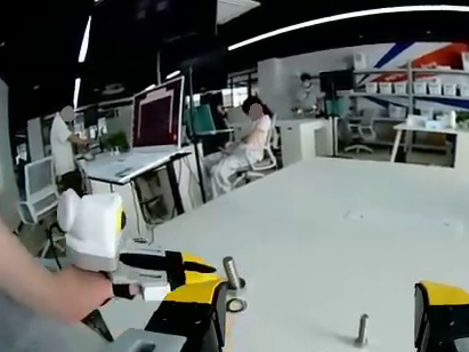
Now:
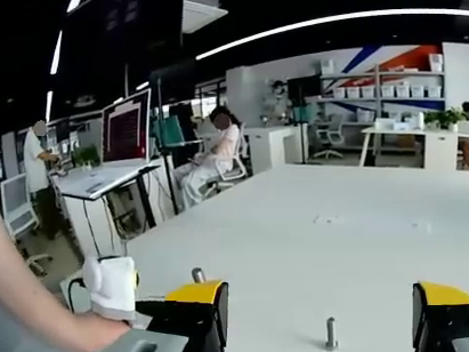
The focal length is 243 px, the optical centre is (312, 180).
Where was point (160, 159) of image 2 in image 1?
[190, 146]
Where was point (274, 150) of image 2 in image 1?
[305, 142]
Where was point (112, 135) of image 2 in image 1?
[143, 121]
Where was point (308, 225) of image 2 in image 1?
[341, 219]
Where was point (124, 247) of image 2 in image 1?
[151, 232]
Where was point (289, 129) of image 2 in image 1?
[320, 122]
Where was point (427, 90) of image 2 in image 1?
[459, 89]
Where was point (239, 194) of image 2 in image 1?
[267, 186]
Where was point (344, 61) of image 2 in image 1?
[376, 56]
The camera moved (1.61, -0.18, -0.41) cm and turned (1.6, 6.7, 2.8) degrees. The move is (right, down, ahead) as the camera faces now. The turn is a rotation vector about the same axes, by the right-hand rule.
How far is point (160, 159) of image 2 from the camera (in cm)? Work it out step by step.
Same point in image 1: (190, 146)
Lens distortion: too large to triangulate
Depth ~ 198.0 cm
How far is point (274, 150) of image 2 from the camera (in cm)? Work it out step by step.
Same point in image 1: (305, 142)
Lens distortion: small
With the camera's turn undone = (305, 142) rotated by (-1.6, -6.7, -2.8) degrees = (275, 150)
Disparity in x = 275 - 274 = 1 px, too small to triangulate
Depth ~ 376.0 cm
